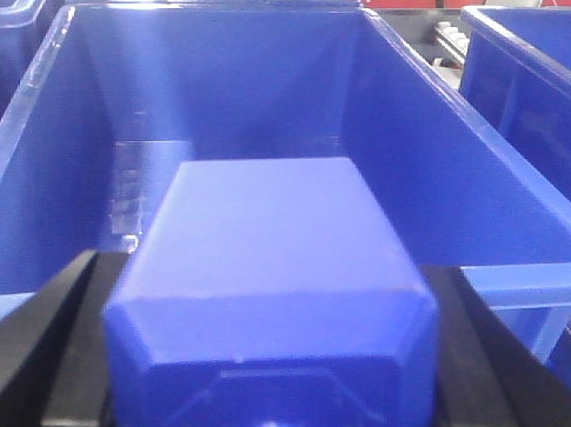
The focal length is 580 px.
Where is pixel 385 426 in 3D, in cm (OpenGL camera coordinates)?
(1.2, -2.5, -7.0)

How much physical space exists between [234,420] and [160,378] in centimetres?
1.0

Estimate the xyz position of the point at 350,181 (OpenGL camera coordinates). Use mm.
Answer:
(12, 6, -112)

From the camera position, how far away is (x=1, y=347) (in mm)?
78

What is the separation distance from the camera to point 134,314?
71 millimetres

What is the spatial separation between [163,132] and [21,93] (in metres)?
0.278

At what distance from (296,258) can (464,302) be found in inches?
1.38

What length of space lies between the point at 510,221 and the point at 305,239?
34.5 cm

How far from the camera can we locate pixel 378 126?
62.7cm

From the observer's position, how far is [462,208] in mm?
459

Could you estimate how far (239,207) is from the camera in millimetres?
102

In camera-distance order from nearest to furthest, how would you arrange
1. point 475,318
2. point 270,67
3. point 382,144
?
point 475,318 → point 382,144 → point 270,67

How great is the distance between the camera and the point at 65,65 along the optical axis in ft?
1.785

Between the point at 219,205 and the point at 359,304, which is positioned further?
the point at 219,205

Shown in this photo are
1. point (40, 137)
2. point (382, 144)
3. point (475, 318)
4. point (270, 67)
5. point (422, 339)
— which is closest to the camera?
point (422, 339)

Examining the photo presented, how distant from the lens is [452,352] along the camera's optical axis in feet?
0.294

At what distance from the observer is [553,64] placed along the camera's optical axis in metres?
0.556

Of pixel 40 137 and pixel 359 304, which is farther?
pixel 40 137

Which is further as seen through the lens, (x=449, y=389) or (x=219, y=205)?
(x=219, y=205)

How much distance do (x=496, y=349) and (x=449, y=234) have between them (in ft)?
1.316

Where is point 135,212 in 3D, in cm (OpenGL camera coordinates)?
(-15.6, 0.1, -60.1)

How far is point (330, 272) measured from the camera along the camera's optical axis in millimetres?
80
